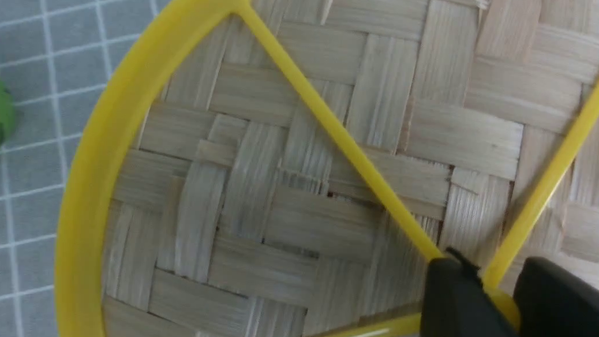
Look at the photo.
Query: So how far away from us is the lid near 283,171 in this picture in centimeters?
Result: Looks like 14.3 cm.
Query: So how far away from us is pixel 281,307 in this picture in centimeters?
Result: Looks like 14.2 cm.
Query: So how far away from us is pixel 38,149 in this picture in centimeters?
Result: Looks like 43.1 cm.
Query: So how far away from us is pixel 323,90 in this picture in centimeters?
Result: Looks like 14.5 cm.
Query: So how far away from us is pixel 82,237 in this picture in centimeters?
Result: Looks like 14.9 cm.
